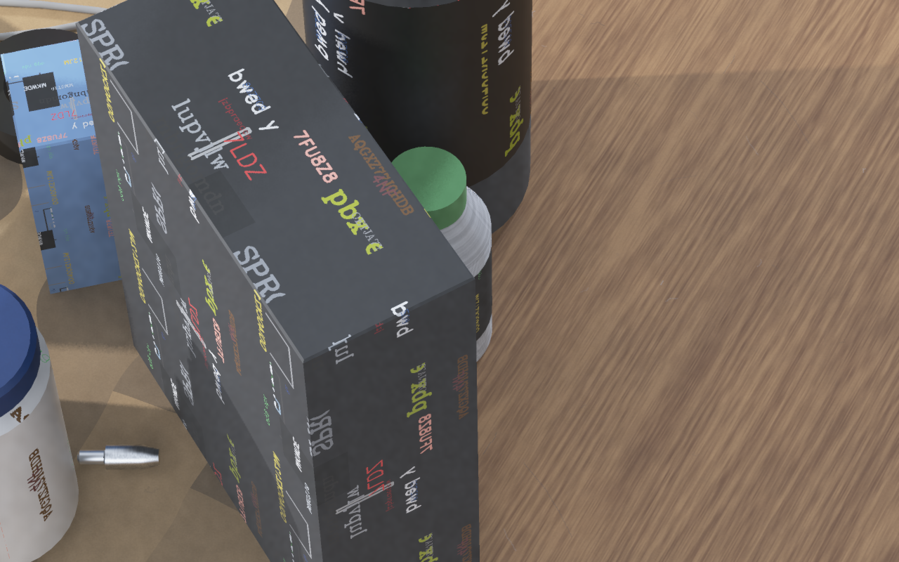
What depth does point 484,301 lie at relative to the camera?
1187 millimetres

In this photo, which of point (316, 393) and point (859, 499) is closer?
point (316, 393)

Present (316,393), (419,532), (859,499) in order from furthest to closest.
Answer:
(859,499), (419,532), (316,393)

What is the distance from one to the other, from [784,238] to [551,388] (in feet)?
0.391

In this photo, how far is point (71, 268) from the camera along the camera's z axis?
1224 mm

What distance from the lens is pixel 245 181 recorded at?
101.5cm

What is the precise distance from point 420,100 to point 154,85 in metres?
0.151

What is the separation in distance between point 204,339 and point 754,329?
24.5cm

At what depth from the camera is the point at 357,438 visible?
102.8 centimetres

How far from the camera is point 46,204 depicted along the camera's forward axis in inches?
46.75

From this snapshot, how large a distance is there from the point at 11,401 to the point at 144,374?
13.7cm

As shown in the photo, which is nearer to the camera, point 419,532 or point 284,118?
point 284,118

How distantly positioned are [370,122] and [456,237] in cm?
6.3

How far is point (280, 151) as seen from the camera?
40.25 inches

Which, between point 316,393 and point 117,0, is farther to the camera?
point 117,0

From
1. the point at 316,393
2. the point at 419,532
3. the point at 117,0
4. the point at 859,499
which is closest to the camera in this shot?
the point at 316,393

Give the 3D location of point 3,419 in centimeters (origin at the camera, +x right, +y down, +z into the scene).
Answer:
(-15.7, 4.9, 108.6)

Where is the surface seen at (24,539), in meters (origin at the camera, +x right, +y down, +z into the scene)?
(-0.158, 0.096, 1.145)

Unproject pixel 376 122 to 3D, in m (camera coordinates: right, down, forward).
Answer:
(-0.028, -0.061, 1.177)

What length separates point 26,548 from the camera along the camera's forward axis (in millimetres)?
1150

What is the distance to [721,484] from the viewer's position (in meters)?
1.181

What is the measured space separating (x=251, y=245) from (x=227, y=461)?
6.83 inches

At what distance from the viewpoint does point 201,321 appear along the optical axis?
1.084m
